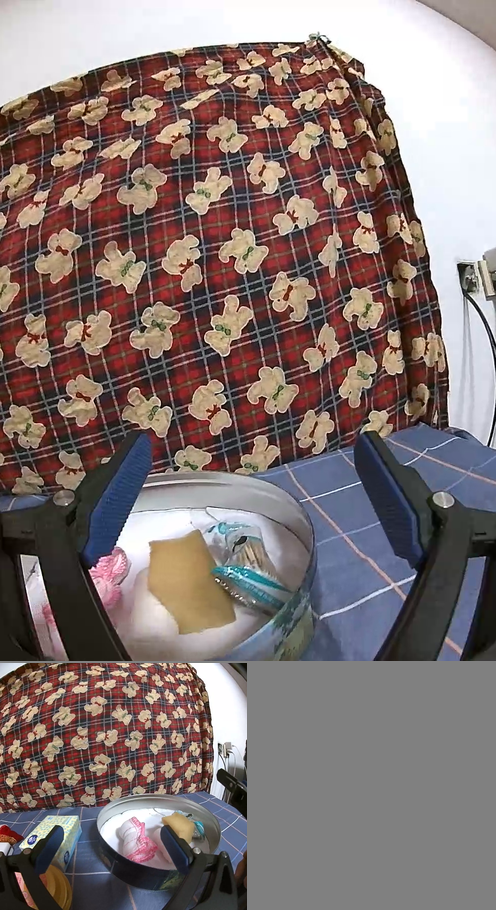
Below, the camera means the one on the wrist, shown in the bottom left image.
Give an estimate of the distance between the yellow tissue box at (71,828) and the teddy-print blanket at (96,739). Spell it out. Twenty-eight centimetres
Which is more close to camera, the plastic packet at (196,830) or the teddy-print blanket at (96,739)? The plastic packet
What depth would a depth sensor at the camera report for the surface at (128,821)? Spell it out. Twenty-four centimetres
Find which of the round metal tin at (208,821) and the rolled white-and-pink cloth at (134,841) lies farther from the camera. The round metal tin
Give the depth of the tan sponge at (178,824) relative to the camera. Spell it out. Twenty centimetres
